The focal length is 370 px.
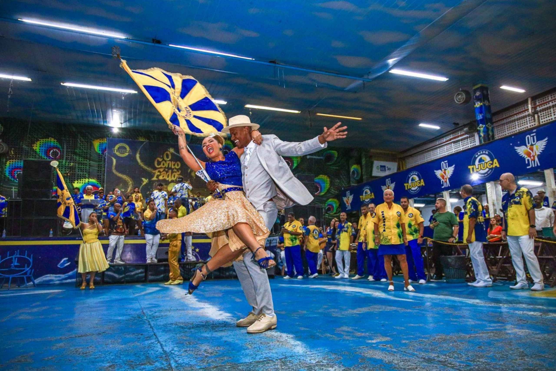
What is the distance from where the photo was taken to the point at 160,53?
10.3m

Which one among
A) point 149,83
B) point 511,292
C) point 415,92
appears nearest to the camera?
point 149,83

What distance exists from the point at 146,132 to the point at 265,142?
51.2 ft

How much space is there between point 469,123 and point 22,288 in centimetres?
1677

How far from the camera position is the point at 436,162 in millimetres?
13367

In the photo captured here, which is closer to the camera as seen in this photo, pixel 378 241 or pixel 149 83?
pixel 149 83

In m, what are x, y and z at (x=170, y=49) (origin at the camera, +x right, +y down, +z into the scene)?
(-2.88, -3.64, 10.00)

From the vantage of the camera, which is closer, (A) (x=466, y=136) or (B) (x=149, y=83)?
(B) (x=149, y=83)

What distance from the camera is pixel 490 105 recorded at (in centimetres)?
1379

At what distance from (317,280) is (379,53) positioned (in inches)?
253

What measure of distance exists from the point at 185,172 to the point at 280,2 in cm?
933

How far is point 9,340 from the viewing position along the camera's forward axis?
2.69 metres

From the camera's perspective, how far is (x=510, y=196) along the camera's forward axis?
6.07 meters

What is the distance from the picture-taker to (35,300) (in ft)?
19.6

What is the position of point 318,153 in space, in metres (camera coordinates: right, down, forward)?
(2.16, -1.68, 19.91)

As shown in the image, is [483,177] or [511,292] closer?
[511,292]

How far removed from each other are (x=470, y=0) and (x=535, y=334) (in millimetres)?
8042

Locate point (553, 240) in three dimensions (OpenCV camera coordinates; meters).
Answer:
(4.93, 0.99, 6.70)

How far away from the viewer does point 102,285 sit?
8875 millimetres

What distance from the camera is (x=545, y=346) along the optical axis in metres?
2.05

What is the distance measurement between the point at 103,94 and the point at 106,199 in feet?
12.9

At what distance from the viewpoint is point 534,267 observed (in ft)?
18.6

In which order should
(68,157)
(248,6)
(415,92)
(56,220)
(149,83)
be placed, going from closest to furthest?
(149,83)
(248,6)
(56,220)
(415,92)
(68,157)
